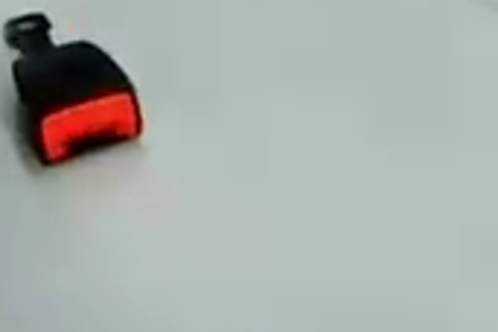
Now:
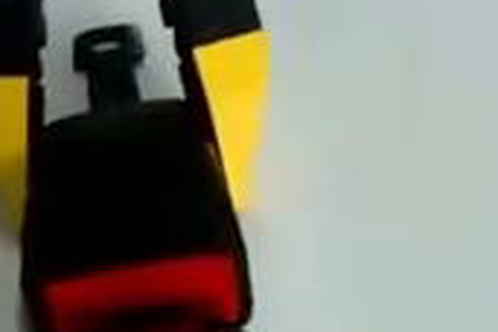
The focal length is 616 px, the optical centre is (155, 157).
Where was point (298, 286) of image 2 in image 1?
[157, 119]
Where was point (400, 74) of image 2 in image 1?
[205, 18]
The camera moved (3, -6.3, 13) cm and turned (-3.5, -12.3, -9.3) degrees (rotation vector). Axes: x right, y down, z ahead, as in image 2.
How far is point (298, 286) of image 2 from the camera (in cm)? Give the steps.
In image 1: (157, 119)
Lens distortion: small
Without the rotation = (157, 119) rotated by (3.5, 12.3, 9.3) degrees = (301, 91)
Shift in y = 91 - 286 = -195 px
Pixels from centre = 91 - 157 = -66 px
Depth = (focal length × move down - pixels from centre × move ahead) / shift = (616 × (-6.3) - (-66) × 13) / (-195) = (-3880.8 - (-858)) / (-195) = -3022.8 / (-195) = 15.5 cm
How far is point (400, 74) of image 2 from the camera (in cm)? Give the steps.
In image 1: (205, 18)
Lens distortion: too large to triangulate
Estimated depth ≈ 21.9 cm
